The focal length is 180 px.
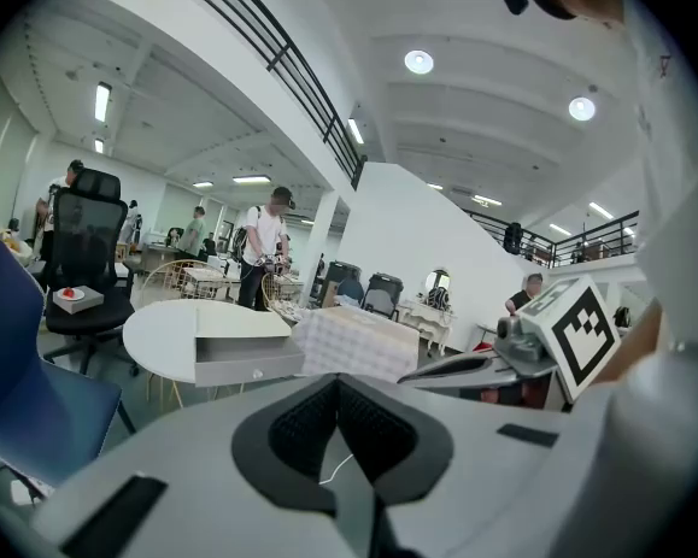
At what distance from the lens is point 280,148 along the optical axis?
2517 mm

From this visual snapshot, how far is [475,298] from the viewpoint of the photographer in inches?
126.15

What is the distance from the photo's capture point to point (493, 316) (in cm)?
306.1

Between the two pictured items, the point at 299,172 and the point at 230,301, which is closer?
the point at 230,301

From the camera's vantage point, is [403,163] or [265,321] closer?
[265,321]

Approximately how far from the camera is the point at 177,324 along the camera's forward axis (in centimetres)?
39.3

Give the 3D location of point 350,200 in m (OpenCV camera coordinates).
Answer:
(0.040, -1.749, 3.900)

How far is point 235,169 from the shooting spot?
3.499 meters

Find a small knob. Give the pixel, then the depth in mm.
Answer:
(257, 374), 310 mm

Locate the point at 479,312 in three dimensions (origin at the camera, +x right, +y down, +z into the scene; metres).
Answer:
(2.558, 0.634, 3.149)

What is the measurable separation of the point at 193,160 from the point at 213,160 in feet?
2.169

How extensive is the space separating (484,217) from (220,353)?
21.244 ft

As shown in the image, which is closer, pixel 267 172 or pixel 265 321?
pixel 265 321

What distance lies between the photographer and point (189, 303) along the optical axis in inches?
21.88

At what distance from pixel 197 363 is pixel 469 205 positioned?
941.7 cm

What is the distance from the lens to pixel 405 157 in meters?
6.176

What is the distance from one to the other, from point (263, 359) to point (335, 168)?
134.14 inches

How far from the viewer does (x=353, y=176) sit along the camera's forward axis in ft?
13.344
